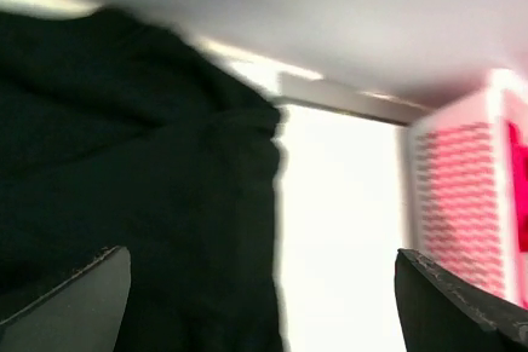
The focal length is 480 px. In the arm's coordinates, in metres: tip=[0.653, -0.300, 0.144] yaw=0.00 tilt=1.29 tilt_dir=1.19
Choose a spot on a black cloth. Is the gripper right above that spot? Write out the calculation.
Black cloth: at (58, 140)
Spot straight below the gripper: (83, 272)
Gap right in the picture ≈ -0.020 m
Gap up in the picture ≈ 0.055 m
Picture right, in the arm's axes = (cos(yaw), sin(yaw)) = (cos(0.00), sin(0.00)) = (1.000, 0.000)
Picture up, in the arm's axes = (-sin(yaw), cos(yaw)) = (0.000, 1.000)
Move = gap right × picture right + gap up × picture up = -0.020 × (1.000, 0.000) + 0.055 × (0.000, 1.000) = (-0.020, 0.055) m
New position = tip + move = (0.653, -0.300) + (-0.020, 0.055) = (0.633, -0.245) m
Length of the move = √((-0.020)² + 0.055²) = 0.059 m
Lined up (within 0.02 m)? 0.059 ≥ 0.02, so no
